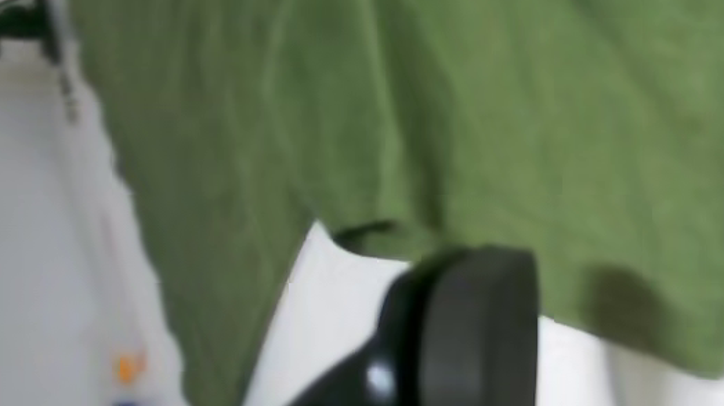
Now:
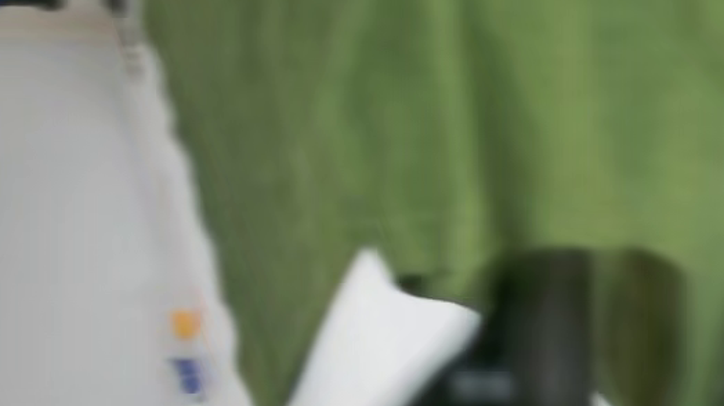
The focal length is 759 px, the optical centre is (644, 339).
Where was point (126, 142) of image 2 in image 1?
[66, 191]
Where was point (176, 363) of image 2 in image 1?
out of view
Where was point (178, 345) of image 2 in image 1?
[120, 390]
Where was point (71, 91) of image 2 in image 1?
[10, 142]
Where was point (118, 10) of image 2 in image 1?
[55, 59]
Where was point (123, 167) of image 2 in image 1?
[63, 215]
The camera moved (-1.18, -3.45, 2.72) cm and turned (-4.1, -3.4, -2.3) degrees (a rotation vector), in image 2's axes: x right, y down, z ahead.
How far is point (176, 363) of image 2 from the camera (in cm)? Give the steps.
Match in image 1: out of view, so can't triangulate
Depth by eye ≈ 91.8 cm
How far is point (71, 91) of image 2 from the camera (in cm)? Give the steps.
Match in image 1: (10, 142)
Lens distortion: too large to triangulate
Depth by eye ≈ 89.5 cm
